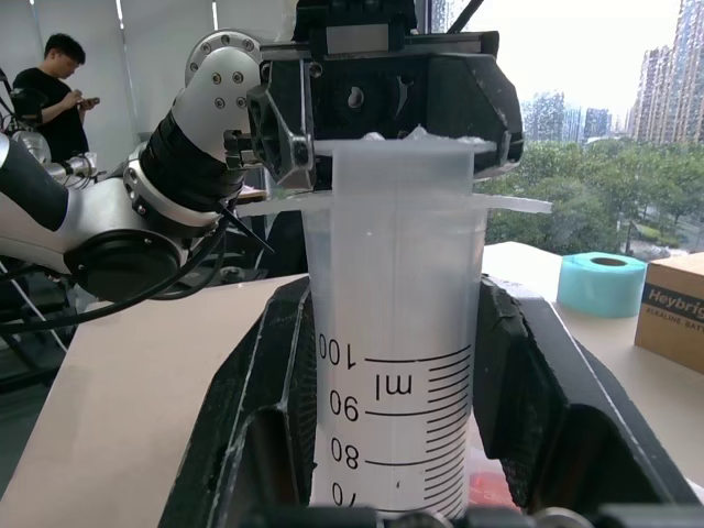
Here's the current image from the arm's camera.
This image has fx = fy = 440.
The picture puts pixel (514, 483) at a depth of 7.2 centimeters.
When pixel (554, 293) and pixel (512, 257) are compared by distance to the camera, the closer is pixel (554, 293).
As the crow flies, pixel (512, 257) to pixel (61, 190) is 69.3 centimeters.
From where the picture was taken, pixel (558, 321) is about 7.2 centimeters away.
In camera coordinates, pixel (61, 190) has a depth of 25.8 centimeters.
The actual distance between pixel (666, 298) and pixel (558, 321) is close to 44.4 centimeters.
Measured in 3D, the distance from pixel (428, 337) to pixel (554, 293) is 58.3 centimeters.
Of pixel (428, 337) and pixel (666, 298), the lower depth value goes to pixel (428, 337).
